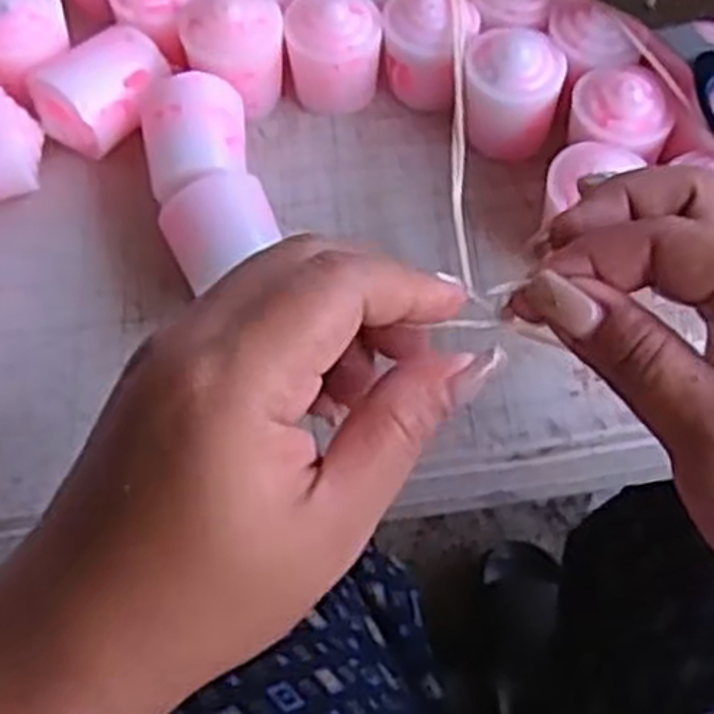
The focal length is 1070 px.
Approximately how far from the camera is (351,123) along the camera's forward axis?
1.422 ft

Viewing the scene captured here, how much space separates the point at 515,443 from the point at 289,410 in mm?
148

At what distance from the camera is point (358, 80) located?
1.358 feet

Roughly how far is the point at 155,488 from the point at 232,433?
2.1 cm

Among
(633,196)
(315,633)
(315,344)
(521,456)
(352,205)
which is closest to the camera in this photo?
(315,344)

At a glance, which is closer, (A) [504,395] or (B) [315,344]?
(B) [315,344]

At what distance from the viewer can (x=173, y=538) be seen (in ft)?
0.77

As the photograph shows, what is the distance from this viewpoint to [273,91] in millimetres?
417

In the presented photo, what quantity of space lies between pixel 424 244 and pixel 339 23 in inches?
3.59

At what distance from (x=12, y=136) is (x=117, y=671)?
0.731 ft

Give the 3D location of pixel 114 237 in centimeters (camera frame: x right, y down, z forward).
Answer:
(-9.1, -4.6, 41.0)

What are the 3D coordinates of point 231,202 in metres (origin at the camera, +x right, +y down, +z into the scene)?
(-0.044, -0.054, 0.377)

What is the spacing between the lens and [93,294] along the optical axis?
1.314 ft

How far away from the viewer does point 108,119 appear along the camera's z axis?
15.82 inches

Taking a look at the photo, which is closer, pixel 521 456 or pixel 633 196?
pixel 633 196

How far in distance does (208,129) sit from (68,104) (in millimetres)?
53

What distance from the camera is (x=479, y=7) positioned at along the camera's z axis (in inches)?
16.21

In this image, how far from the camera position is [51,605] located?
0.25 m

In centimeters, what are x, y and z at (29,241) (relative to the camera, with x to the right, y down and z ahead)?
(-12.2, -4.4, 40.9)

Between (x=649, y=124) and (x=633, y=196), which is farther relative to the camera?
(x=649, y=124)

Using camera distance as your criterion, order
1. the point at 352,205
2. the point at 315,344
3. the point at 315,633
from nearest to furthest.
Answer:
the point at 315,344 → the point at 352,205 → the point at 315,633

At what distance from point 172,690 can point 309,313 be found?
8.7 centimetres

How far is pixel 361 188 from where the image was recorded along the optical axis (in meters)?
0.42
